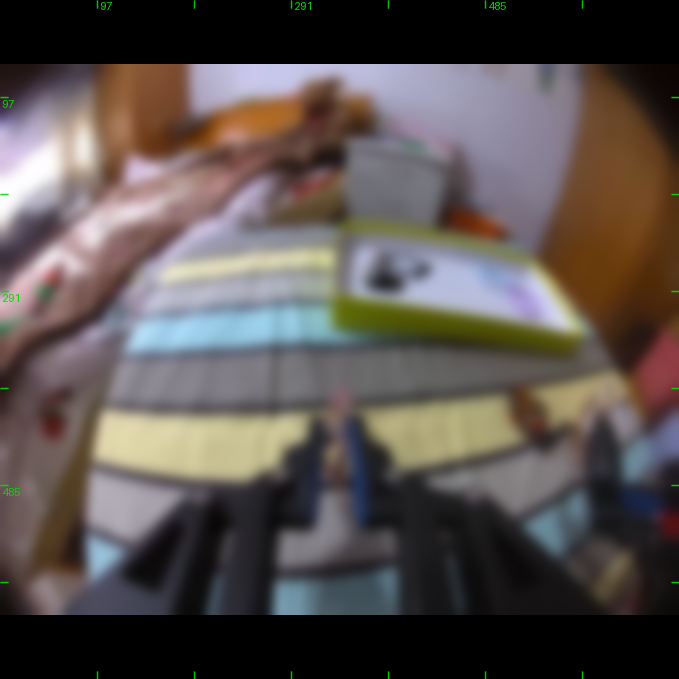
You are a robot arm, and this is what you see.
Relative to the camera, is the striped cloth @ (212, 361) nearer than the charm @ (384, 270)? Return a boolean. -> True
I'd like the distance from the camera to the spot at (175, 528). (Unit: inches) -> Somewhere near 2.0 inches.
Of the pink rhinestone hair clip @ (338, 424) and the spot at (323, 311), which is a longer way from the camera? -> I'd go with the spot at (323, 311).
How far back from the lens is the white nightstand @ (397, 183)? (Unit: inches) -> It's 31.7 inches away.
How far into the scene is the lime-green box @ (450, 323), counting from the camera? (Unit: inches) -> Somewhere near 7.6 inches.
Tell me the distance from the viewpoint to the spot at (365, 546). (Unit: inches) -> Depth: 4.5 inches.
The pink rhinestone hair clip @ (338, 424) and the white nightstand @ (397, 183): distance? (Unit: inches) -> The distance is about 39.0 inches.
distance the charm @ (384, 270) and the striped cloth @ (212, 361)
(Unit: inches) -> Around 6.8 inches.
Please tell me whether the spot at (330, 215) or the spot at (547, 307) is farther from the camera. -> I'd go with the spot at (330, 215).
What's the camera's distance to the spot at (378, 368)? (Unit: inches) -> Close to 7.5 inches.
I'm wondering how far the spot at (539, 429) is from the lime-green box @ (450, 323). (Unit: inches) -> roughly 4.4 inches
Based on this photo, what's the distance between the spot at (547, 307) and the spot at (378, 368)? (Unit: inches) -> Straight line: 10.3 inches.
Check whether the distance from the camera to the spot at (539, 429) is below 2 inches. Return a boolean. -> False
